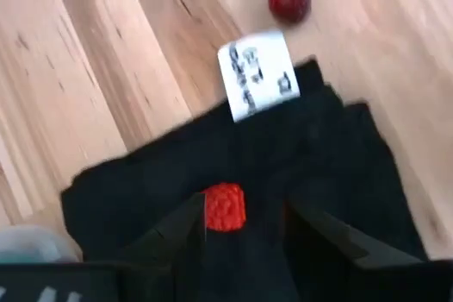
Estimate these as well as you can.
Q: Position of the red raspberry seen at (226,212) w.r.t. the fingertips, camera axes x right, y down, z forward, in m.
A: [-0.007, 0.008, 0.023]
Q: If the gripper had to move its fingertip point to the small white tag, what x, y, z displacement in m along the camera axes (x right, y down, z forward) would that be?
A: [0.010, -0.056, 0.032]
